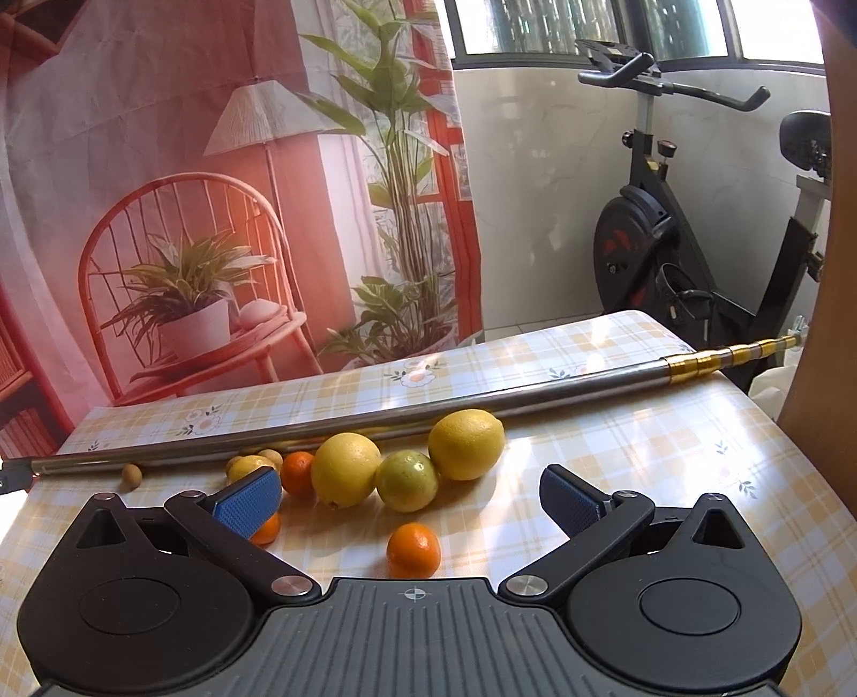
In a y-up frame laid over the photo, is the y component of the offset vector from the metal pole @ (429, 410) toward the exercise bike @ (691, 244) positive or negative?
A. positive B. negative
A.

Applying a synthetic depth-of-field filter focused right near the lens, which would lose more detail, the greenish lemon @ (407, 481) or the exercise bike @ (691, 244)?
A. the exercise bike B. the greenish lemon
A.

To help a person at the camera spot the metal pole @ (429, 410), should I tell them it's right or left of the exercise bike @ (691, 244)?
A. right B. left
B.

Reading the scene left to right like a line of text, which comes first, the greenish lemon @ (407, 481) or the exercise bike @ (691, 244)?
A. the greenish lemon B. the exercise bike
A.

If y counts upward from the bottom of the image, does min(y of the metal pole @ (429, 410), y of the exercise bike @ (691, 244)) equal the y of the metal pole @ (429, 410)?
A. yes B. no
A.

